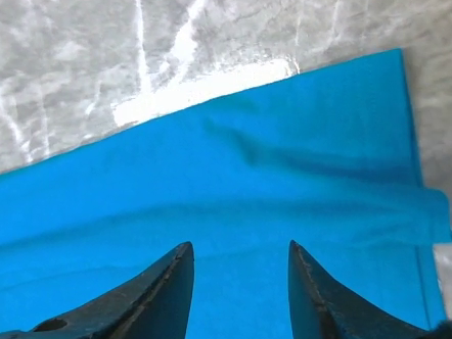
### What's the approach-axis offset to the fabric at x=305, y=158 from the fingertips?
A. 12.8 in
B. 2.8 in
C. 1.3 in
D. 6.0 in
B. 2.8 in

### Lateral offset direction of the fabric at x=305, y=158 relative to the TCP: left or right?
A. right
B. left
A. right

